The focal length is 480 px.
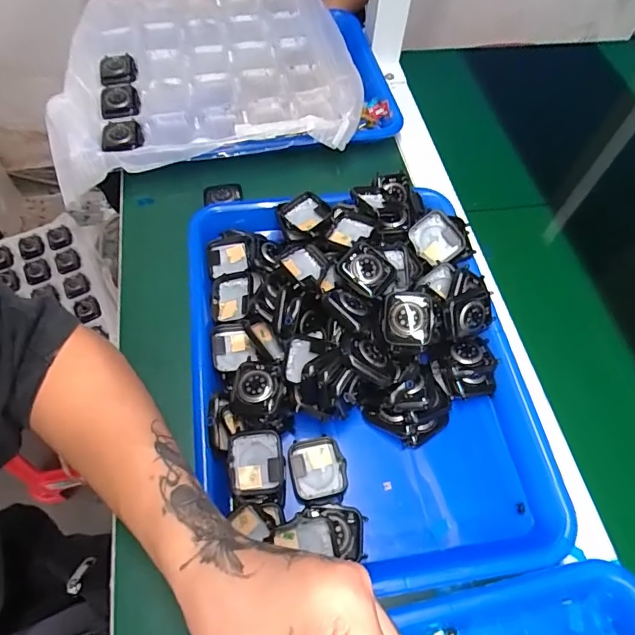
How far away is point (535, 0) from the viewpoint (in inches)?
47.69

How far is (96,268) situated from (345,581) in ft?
2.332

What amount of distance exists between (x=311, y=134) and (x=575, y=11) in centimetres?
119.1

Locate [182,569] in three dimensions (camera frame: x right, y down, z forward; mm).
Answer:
(-65, 121, 229)

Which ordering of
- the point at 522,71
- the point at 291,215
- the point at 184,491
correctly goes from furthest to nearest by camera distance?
1. the point at 522,71
2. the point at 291,215
3. the point at 184,491

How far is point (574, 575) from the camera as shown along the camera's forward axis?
0.993 ft

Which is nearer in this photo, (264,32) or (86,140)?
(86,140)

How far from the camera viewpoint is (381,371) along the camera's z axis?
13.36 inches

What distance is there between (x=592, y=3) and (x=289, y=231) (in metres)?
1.297

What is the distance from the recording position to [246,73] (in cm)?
52.2

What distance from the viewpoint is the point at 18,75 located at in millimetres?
1186

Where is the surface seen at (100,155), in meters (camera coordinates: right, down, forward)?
(-0.205, -0.153, 0.448)

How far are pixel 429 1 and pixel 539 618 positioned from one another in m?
1.335

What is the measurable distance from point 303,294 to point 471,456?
0.590 ft

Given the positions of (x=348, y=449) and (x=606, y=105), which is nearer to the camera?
(x=348, y=449)

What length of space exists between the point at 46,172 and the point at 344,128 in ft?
3.931

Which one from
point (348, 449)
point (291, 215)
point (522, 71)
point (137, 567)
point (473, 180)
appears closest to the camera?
point (137, 567)

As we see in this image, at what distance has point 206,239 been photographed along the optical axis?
0.428 metres

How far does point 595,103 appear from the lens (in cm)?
75.4

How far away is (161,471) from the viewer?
0.267 m

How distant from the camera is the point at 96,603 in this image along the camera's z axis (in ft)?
1.297

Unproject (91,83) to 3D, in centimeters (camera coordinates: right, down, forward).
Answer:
(-23.8, -24.7, 50.2)

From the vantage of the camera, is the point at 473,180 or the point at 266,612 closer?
the point at 266,612
